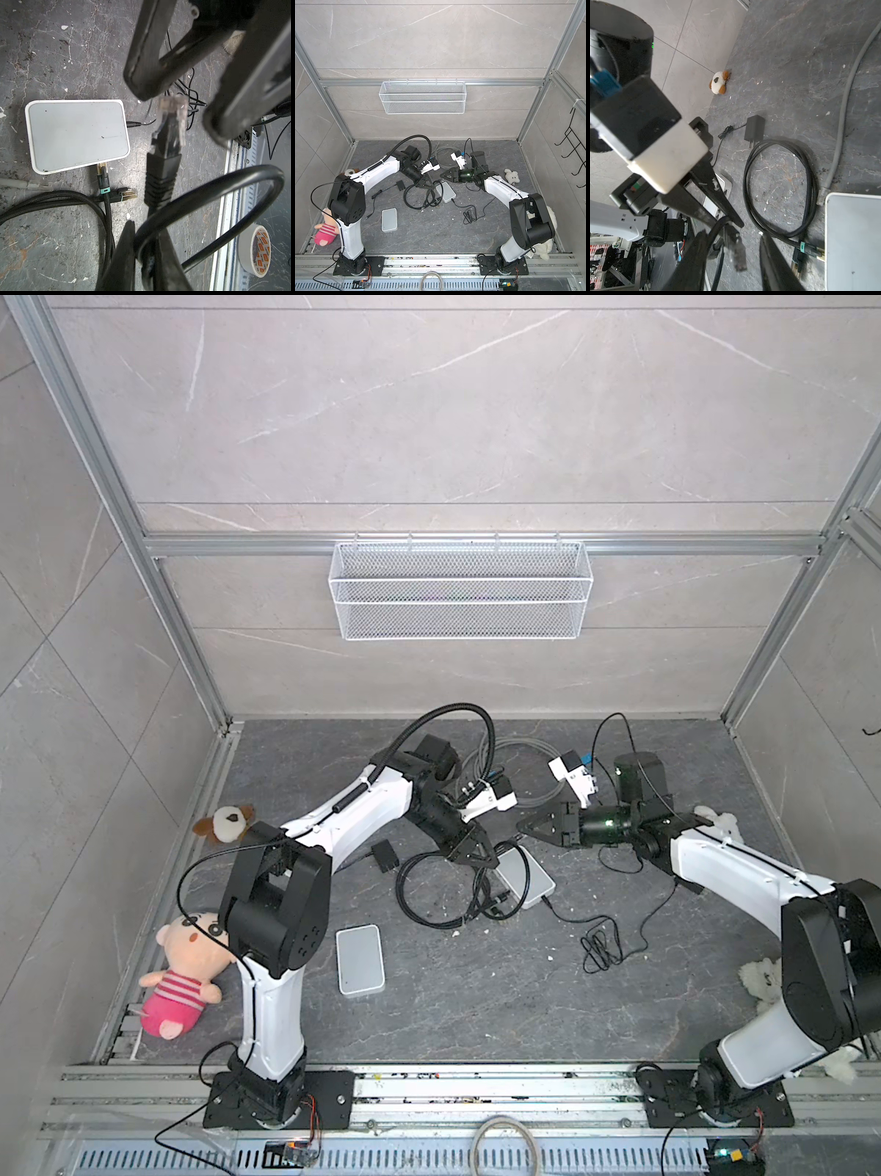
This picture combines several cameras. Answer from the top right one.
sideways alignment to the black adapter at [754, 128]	0.047 m to the right
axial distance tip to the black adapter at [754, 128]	0.259 m
